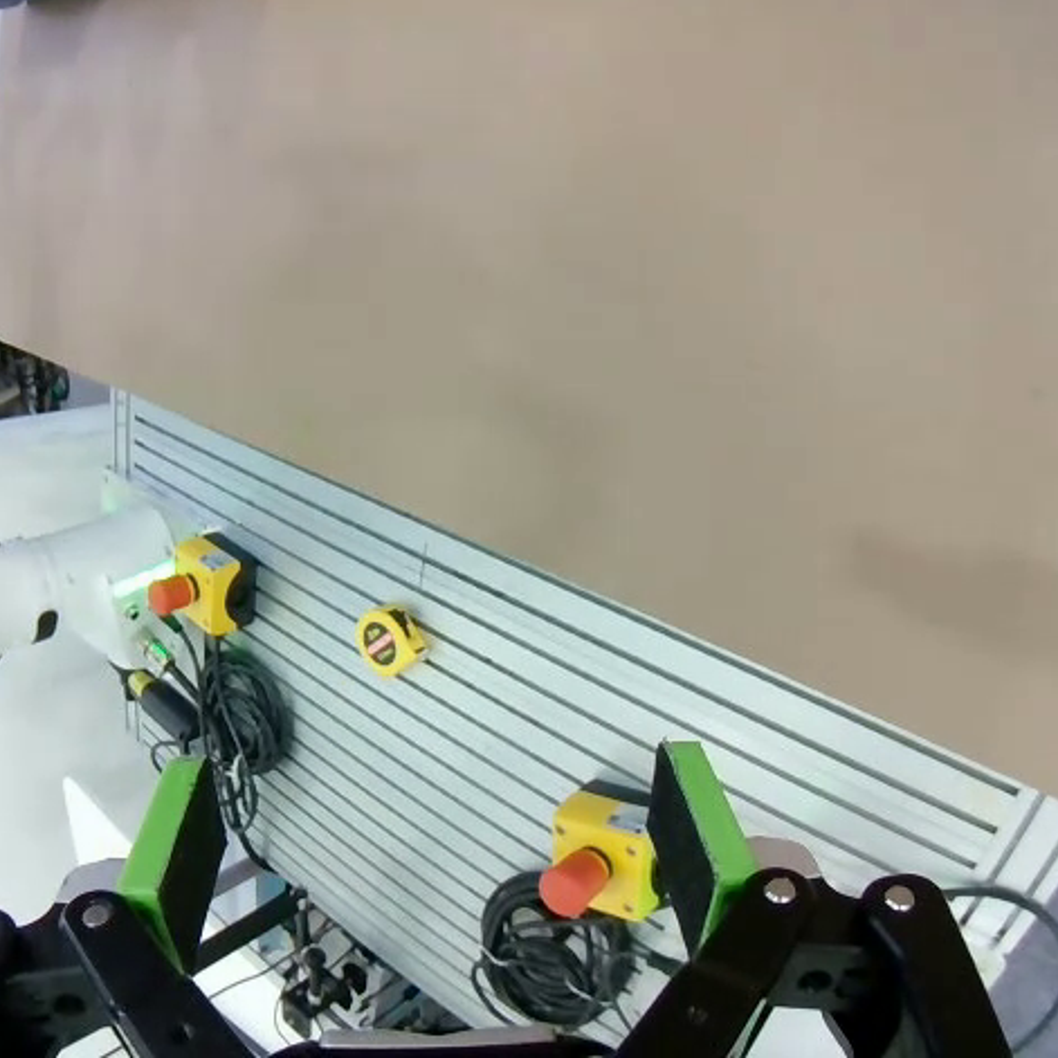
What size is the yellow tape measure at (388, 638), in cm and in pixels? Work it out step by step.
Actual size ~ 5.5 cm
Endpoints: (371, 612), (407, 666)
Apparent size = sqrt((407 - 371)**2 + (666 - 612)**2) = 65 px
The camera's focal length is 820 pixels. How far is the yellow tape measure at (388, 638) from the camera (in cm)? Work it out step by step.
Distance from the camera = focal length * actual size / apparent size = 820 * 5.5 / 65 = 69.4 cm
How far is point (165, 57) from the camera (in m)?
0.530
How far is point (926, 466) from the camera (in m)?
0.277
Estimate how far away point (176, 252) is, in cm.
56.9
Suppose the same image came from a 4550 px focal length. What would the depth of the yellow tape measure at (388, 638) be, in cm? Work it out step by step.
Distance from the camera = focal length * actual size / apparent size = 4550 * 5.5 / 65 = 385.0 cm
